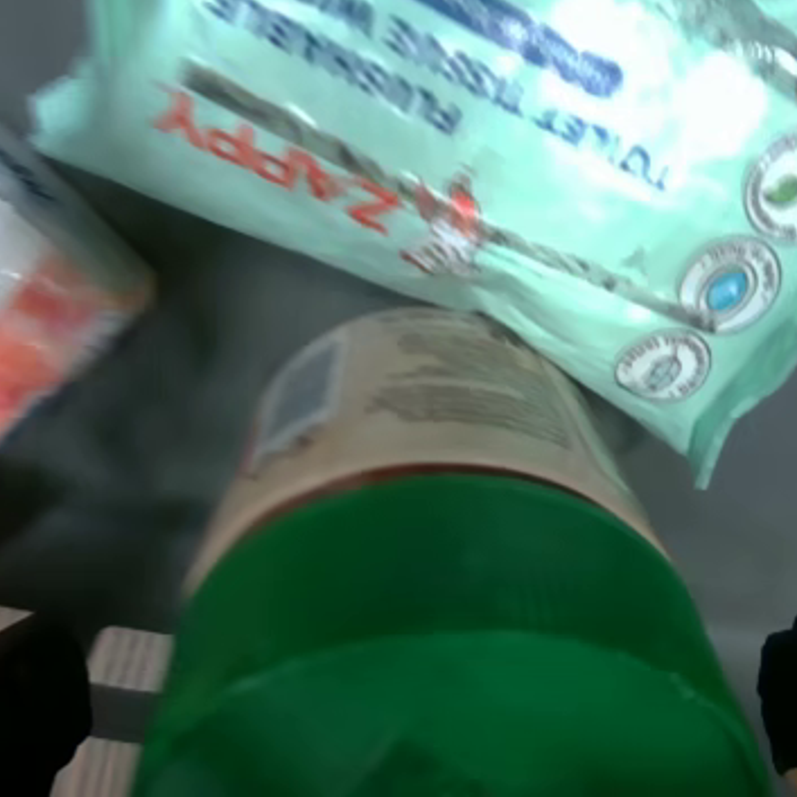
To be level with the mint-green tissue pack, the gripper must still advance 2.4 cm.
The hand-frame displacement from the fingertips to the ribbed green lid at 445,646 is 0.2 cm right, 3.2 cm up and 3.1 cm back.
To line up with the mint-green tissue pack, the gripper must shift right.
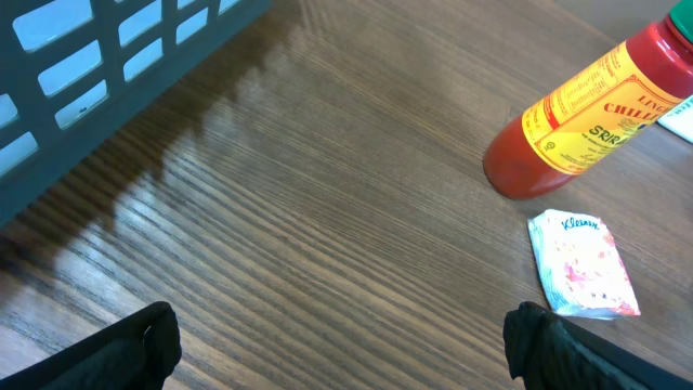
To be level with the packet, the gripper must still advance 11.5 cm.
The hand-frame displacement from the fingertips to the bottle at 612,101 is 15.3 cm right, 3.3 cm up and 13.4 cm forward.
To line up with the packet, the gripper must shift right.
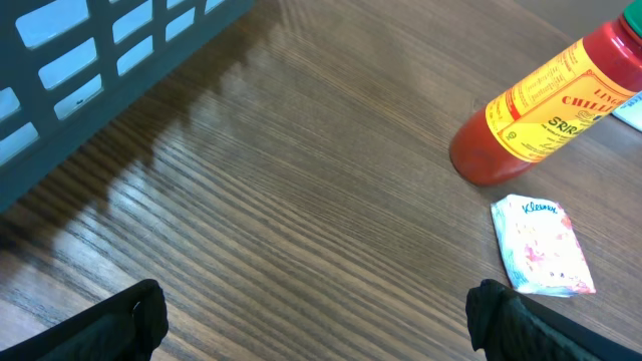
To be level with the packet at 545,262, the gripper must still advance 11.4 cm.
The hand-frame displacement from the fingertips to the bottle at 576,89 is 15.6 cm right, 3.6 cm up and 13.1 cm forward.
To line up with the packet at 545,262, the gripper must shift right.
